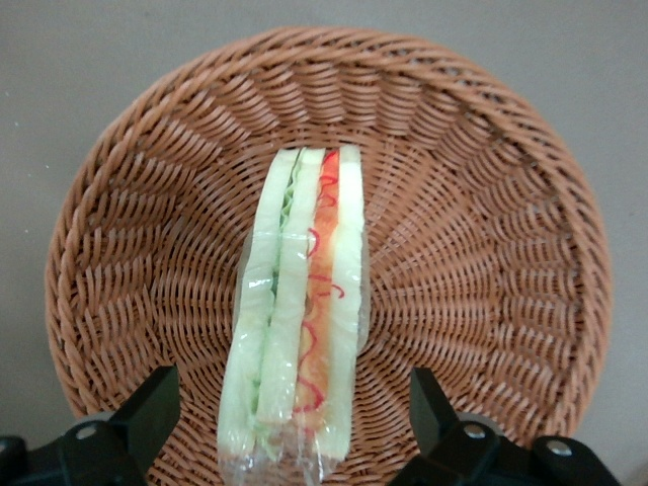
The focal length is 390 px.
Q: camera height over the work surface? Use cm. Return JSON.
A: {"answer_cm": 25}
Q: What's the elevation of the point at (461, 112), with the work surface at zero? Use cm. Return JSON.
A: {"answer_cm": 5}
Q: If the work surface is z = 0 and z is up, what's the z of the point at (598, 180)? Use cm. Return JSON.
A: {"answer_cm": 0}
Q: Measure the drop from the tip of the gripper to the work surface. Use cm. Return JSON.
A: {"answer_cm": 10}
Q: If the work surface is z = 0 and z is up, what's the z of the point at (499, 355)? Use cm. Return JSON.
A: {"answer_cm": 2}
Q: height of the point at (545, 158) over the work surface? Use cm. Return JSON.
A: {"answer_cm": 6}
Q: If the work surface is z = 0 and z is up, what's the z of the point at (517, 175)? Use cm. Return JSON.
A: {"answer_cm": 5}
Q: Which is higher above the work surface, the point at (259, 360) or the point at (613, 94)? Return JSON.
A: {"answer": "point at (259, 360)"}
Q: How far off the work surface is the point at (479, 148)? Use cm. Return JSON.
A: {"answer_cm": 4}
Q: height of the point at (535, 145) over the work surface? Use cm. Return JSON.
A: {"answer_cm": 6}
